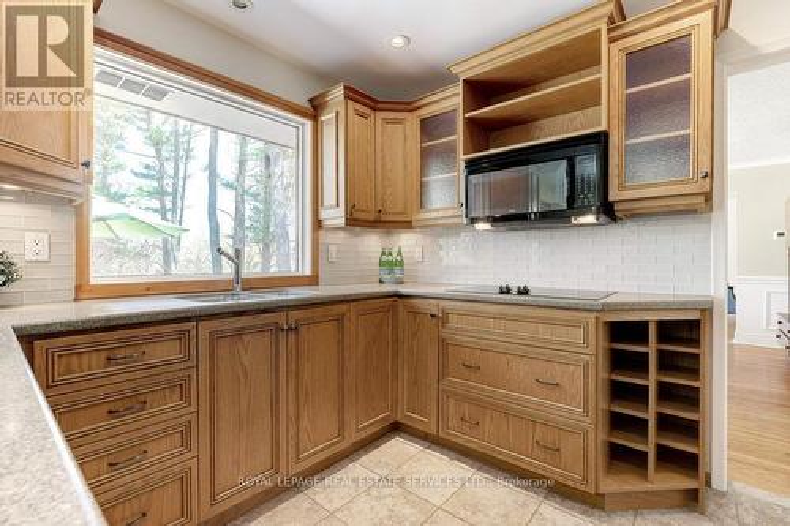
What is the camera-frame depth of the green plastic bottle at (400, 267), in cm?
306.6
